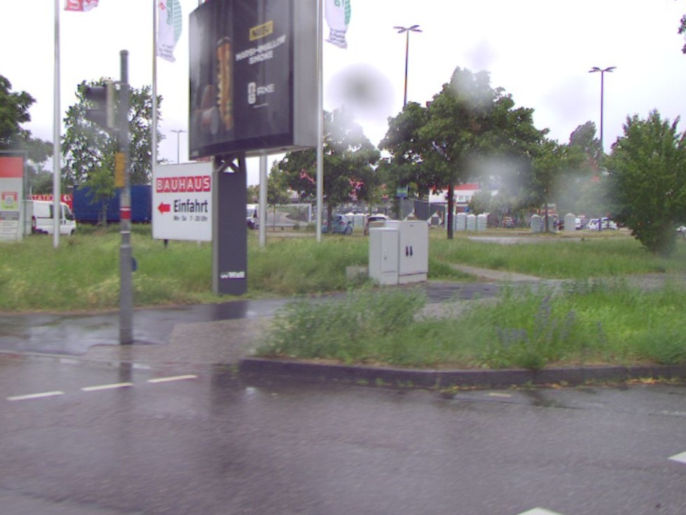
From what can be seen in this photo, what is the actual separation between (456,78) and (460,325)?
2298 cm

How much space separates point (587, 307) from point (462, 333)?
162cm

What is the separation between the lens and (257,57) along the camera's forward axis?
12.4m

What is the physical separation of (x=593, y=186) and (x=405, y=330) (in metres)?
21.9

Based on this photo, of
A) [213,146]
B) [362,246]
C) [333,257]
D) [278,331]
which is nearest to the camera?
[278,331]

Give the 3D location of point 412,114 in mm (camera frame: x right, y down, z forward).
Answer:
(2708, -5505, 30301)

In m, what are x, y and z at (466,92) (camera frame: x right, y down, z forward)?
(4.65, -6.16, 29.45)

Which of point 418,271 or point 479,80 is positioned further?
point 479,80

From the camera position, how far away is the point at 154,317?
10315 millimetres

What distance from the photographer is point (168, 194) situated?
20.1 m

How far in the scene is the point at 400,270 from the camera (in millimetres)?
15719

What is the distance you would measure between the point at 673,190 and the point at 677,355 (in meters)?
20.5

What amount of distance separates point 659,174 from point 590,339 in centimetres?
1931

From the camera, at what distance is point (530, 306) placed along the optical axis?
9674mm

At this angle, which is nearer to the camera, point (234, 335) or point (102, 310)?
point (234, 335)

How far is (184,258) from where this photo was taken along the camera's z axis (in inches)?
588

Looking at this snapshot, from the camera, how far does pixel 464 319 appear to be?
29.2ft

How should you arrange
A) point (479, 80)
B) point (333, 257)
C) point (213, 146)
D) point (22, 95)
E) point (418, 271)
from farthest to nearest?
point (22, 95)
point (479, 80)
point (333, 257)
point (418, 271)
point (213, 146)

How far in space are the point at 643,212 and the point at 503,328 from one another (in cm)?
2108

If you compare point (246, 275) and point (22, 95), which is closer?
point (246, 275)

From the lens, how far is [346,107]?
147ft

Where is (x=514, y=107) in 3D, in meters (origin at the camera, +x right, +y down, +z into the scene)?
(6.74, -5.80, 30.93)

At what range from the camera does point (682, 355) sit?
27.0 feet
